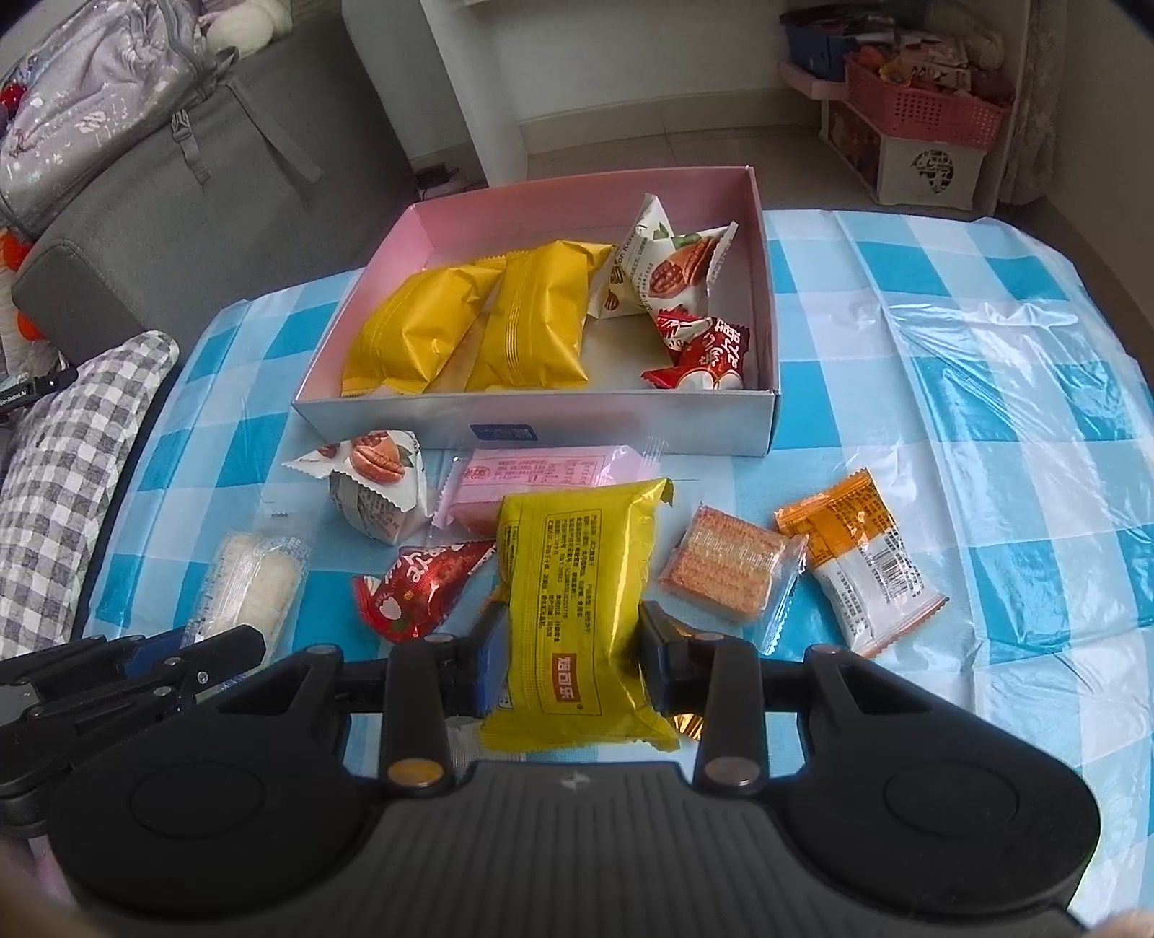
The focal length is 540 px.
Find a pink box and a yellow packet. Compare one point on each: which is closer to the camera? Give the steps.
Pink box: at (534, 425), depth ≈ 24.7 cm
Yellow packet: at (578, 599), depth ≈ 13.3 cm
Compare the depths: 13.3 < 24.7
Closer to the camera: yellow packet
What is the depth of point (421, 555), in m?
0.221
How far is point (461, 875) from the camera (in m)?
0.040
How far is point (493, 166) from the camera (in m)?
0.790
